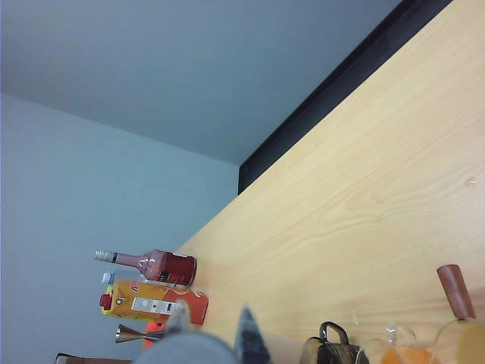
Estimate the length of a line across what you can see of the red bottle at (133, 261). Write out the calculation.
True size ≈ 28.3 cm
Edge pixels: (94, 255), (195, 271)
Apparent size = √((195 - 94)² + (271 - 255)²) = 102 px
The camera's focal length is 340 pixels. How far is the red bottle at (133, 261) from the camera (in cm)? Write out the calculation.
Depth = focal length · true size / apparent size = 340 · 28.3 / 102 = 94.3 cm
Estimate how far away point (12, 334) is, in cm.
172.2
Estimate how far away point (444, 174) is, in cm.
37.6
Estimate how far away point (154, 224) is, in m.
2.310
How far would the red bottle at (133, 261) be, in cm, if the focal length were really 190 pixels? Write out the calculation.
Depth = focal length · true size / apparent size = 190 · 28.3 / 102 = 52.7 cm
